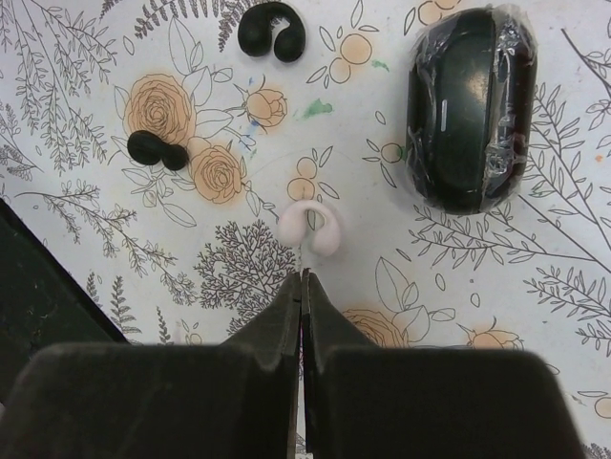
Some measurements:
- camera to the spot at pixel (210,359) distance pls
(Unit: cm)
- 3.4cm.
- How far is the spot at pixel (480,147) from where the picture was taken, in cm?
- 11.9cm.
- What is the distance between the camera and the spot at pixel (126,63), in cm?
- 18.0cm.
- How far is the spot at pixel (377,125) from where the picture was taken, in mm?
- 151mm.
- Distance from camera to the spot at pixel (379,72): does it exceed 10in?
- No.
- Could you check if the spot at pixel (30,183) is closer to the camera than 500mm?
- Yes.
